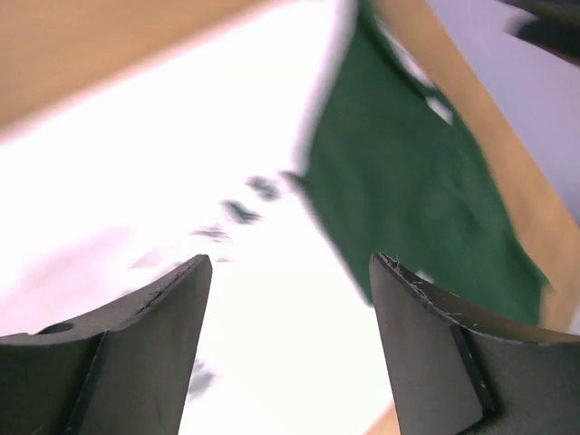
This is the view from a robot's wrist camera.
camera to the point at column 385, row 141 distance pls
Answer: Around 37.6 cm
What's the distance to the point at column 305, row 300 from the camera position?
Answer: Around 30.1 cm
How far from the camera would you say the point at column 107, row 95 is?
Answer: Around 26.6 cm
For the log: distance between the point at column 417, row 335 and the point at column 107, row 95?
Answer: Around 27.6 cm
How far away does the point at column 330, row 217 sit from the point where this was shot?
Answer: Around 33.1 cm
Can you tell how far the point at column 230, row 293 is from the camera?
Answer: Around 27.7 cm
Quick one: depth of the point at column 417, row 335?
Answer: Around 9.4 cm
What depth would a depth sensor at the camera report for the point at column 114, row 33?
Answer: Around 28.4 cm
